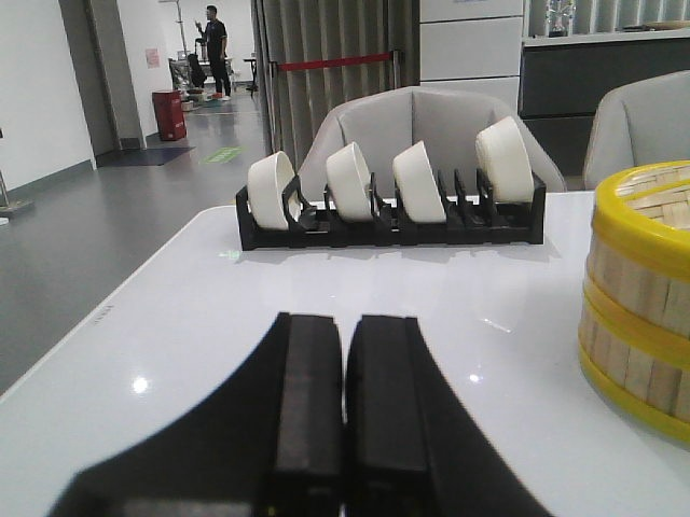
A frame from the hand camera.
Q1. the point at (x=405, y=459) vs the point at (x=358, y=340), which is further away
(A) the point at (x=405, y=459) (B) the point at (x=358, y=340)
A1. B

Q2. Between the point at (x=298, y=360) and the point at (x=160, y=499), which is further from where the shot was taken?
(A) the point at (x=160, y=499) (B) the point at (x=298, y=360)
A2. B

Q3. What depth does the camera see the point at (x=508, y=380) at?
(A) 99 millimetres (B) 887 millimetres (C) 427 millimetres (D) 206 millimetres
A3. C

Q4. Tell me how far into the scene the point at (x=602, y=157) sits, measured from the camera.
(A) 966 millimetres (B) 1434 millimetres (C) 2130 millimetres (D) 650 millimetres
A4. A

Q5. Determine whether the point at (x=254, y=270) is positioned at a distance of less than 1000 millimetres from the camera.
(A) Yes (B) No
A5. A

